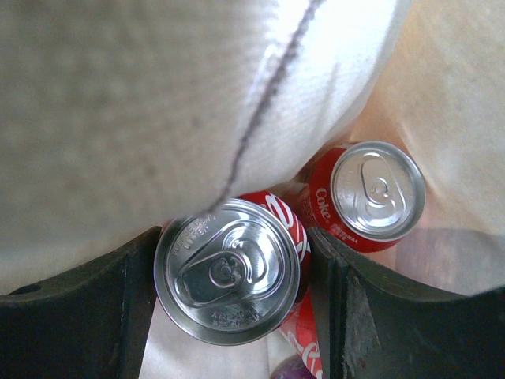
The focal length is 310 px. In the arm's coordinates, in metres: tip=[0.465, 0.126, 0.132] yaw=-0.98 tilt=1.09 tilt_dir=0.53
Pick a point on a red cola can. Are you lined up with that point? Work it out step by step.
Red cola can: pixel (228, 272)
Going straight down, the gripper lands at: (236, 227)
Gap right in the picture ≈ -0.006 m
Gap up in the picture ≈ -0.019 m
Picture right, in the arm's axes = (cos(yaw), sin(yaw)) = (cos(-0.98), sin(-0.98)) = (0.557, -0.830)
Picture up, in the arm's axes = (-sin(yaw), cos(yaw)) = (0.830, 0.557)
Move = gap right × picture right + gap up × picture up = -0.006 × (0.557, -0.830) + (-0.019) × (0.830, 0.557) = (-0.019, -0.006) m
New position = tip + move = (0.465, 0.126) + (-0.019, -0.006) = (0.446, 0.120) m
Length of the move = √((-0.019)² + (-0.006)²) = 0.01992 m
Lined up (within 0.02 m)? 0.01992 < 0.02, so yes
